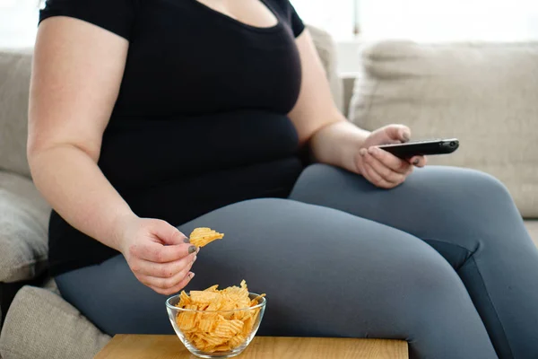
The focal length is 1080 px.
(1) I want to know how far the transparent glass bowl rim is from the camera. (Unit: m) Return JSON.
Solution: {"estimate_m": 1.47}
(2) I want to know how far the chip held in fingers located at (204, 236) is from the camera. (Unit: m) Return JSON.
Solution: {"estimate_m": 1.49}
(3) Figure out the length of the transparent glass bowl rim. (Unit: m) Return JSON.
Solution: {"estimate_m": 0.14}
